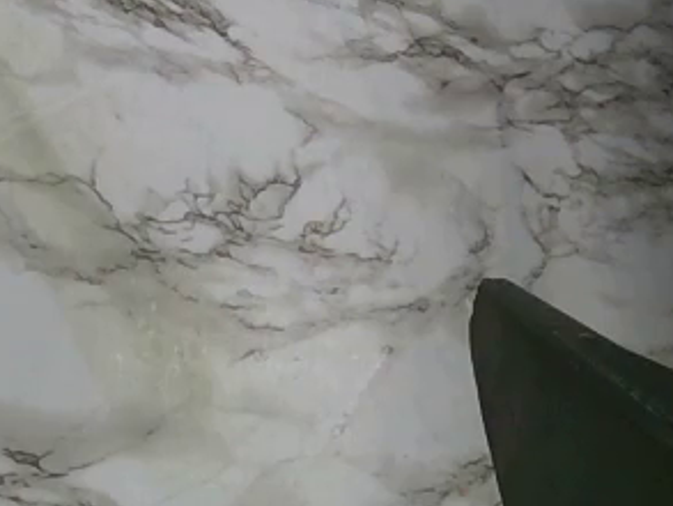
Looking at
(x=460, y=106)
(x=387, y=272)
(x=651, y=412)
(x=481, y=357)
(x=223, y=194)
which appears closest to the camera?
(x=651, y=412)

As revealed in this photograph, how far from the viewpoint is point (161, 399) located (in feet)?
1.165

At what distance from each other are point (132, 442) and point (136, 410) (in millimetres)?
12

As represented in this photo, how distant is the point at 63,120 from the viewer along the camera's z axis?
0.362 meters

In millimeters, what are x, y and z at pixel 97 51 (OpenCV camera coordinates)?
(-103, -87, 376)

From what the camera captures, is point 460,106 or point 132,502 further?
point 460,106

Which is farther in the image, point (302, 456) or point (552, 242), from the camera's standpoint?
point (552, 242)

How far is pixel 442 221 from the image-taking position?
0.442 m

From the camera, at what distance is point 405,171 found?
438mm

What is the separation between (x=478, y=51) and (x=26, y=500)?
0.314 meters

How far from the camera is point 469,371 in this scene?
1.404 ft

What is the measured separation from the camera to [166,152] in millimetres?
381

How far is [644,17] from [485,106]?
0.482ft

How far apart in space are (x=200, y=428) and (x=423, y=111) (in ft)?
0.637

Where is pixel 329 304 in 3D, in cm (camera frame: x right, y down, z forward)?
(-0.4, 2.2, 40.1)

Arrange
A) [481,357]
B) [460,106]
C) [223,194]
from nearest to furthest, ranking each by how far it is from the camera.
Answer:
1. [481,357]
2. [223,194]
3. [460,106]

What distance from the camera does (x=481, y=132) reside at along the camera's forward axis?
1.533ft

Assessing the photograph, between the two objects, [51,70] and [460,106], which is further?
[460,106]

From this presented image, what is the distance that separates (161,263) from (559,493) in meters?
0.274

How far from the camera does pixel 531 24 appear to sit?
50.4 centimetres

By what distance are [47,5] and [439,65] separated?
0.201 meters

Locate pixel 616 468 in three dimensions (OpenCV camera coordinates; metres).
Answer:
(0.029, 0.022, 0.098)

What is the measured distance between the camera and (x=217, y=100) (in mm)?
399
